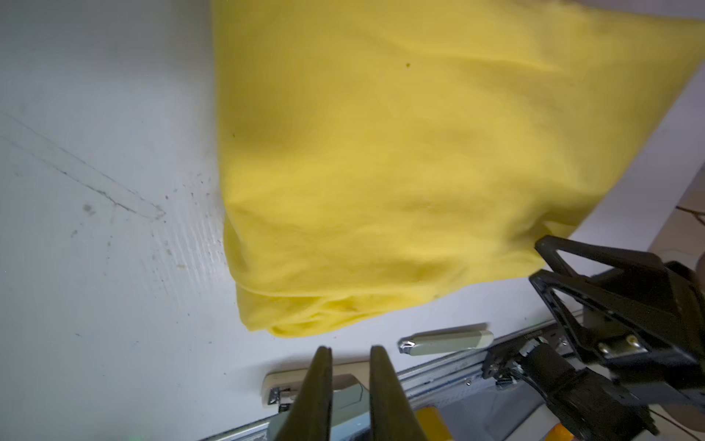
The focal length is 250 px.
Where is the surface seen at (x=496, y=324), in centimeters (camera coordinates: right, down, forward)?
(22.9, 15.4, 39.1)

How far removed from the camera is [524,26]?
13.5 cm

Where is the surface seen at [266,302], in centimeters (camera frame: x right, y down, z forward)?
(-5.8, 5.3, 16.9)

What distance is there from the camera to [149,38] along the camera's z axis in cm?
12.9

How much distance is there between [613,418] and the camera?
33.6cm

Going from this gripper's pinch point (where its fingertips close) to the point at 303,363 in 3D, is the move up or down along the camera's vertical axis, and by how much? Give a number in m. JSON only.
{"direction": "down", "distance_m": 0.102}

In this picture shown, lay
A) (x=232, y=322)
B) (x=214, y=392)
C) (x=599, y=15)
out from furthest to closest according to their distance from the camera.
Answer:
(x=214, y=392)
(x=232, y=322)
(x=599, y=15)

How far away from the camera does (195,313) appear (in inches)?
8.22

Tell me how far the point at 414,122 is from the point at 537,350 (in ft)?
1.610

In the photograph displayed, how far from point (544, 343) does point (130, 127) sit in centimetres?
62.5

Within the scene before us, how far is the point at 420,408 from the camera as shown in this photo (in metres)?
0.414

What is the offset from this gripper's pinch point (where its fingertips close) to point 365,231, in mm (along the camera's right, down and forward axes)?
(10, -44, 69)

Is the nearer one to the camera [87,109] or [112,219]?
[87,109]

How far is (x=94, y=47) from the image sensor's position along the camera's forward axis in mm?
124

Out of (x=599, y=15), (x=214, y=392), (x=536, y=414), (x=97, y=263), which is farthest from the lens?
(x=536, y=414)

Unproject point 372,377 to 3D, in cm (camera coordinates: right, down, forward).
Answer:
(0.6, 4.6, 7.7)

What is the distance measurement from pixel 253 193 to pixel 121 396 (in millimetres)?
236

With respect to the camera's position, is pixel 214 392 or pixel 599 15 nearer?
pixel 599 15

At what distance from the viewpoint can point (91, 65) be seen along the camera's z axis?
5.00 inches

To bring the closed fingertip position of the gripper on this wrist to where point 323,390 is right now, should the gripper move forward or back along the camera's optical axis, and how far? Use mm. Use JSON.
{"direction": "back", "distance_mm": 23}

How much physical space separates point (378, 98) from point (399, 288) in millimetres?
124

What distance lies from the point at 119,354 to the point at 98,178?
5.67 inches

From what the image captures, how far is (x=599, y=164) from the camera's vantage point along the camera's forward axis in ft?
0.641

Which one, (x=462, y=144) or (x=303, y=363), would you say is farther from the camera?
(x=303, y=363)

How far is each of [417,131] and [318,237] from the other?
0.086 m

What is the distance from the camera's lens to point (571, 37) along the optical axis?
0.477 ft

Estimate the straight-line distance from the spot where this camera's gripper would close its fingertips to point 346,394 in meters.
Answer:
0.224
